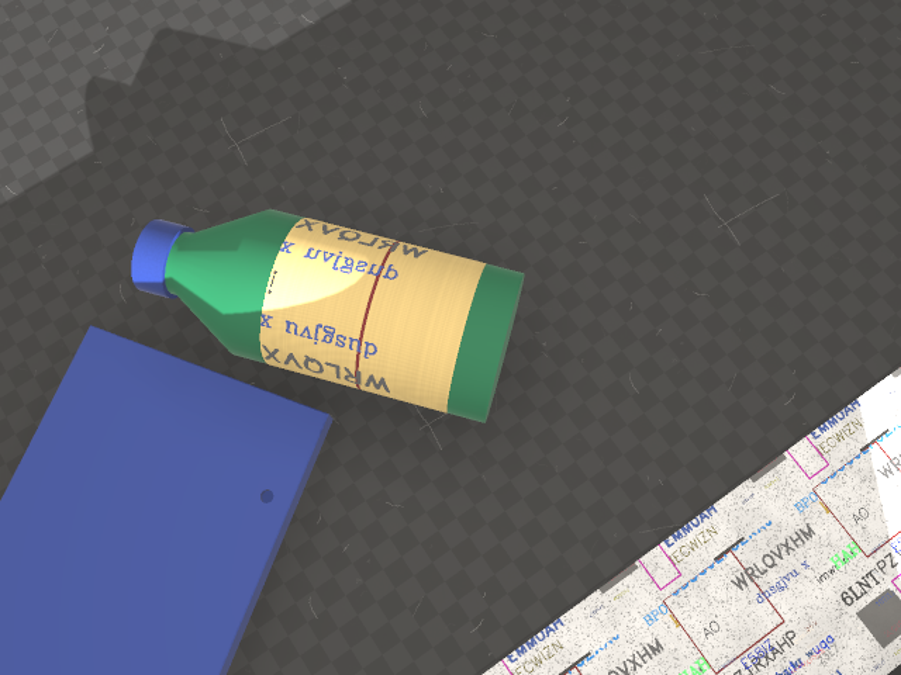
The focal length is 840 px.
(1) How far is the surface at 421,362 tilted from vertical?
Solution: approximately 50°
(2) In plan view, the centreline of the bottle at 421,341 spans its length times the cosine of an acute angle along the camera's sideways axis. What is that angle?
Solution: approximately 16°
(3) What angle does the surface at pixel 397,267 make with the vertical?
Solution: approximately 67°
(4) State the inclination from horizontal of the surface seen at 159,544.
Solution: approximately 0°
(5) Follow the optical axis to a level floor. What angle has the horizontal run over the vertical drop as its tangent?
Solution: approximately 16°
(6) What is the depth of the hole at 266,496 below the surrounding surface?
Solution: approximately 3 mm
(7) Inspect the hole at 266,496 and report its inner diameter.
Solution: approximately 5 mm
